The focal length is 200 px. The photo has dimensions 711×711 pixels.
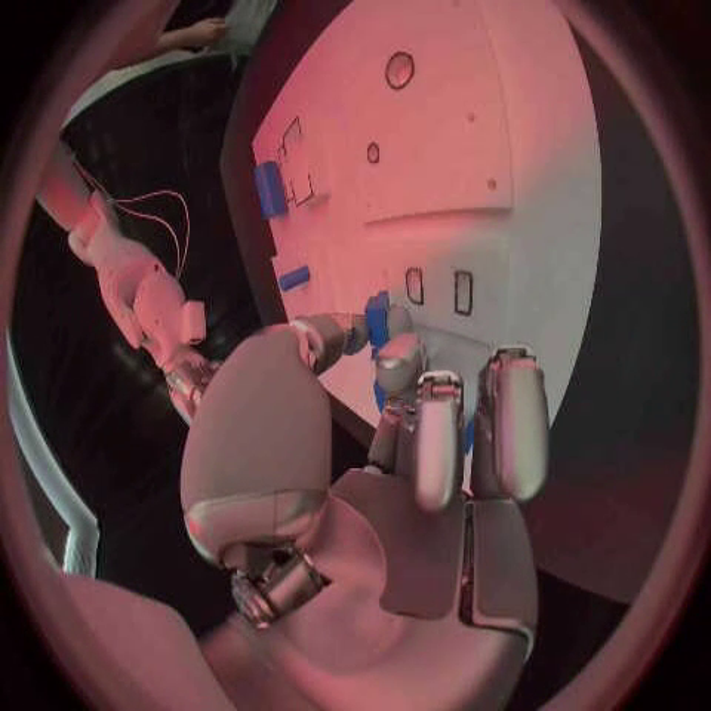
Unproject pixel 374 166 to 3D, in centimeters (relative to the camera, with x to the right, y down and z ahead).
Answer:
(1.1, -11.1, 12.2)

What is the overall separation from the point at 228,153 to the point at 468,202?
0.511m

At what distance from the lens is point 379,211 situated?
0.444ft

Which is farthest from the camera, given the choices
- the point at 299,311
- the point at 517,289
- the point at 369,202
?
the point at 299,311

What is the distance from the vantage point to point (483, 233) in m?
0.097

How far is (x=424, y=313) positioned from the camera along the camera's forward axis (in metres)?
0.145

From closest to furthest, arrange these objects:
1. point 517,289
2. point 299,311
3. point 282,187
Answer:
point 517,289, point 282,187, point 299,311

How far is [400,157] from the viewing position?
10.6 centimetres

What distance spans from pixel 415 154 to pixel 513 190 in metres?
0.061

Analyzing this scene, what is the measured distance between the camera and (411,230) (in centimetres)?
13.0

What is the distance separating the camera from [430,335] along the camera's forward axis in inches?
6.15

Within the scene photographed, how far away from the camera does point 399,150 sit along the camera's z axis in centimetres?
10.5

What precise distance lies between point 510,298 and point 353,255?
0.438ft

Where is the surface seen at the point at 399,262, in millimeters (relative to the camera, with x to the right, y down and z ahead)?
(31, -57, 146)

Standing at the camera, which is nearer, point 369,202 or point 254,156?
point 369,202

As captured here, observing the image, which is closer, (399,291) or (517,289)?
(517,289)

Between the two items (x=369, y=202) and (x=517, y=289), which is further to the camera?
(x=369, y=202)

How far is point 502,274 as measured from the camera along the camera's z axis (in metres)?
0.098

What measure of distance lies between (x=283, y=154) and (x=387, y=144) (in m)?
0.137

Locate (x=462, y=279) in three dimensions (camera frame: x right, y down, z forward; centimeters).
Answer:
(6.6, -3.9, 11.5)

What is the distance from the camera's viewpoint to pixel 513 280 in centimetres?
9.6

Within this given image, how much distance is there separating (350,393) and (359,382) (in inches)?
1.48

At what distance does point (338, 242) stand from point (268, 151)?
0.168 m
